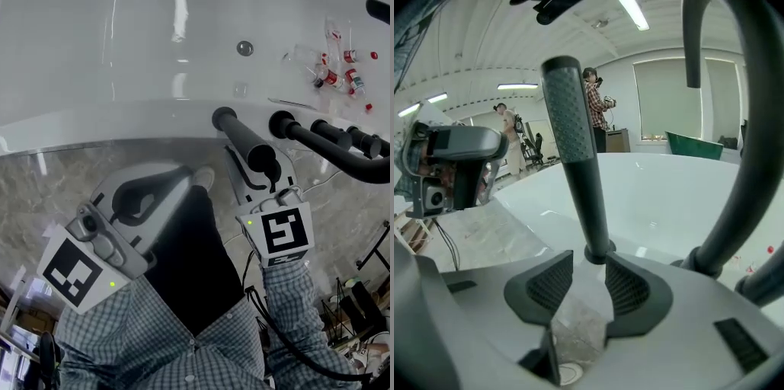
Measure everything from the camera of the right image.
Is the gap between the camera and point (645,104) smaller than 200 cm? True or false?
false
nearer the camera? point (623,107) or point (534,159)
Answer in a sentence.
I'd say point (623,107).
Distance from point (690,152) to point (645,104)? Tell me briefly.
Straight line: 189 cm.
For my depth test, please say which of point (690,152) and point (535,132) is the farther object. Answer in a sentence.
That's point (535,132).
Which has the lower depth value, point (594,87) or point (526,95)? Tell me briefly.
point (594,87)
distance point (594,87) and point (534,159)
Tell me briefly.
approx 339 cm
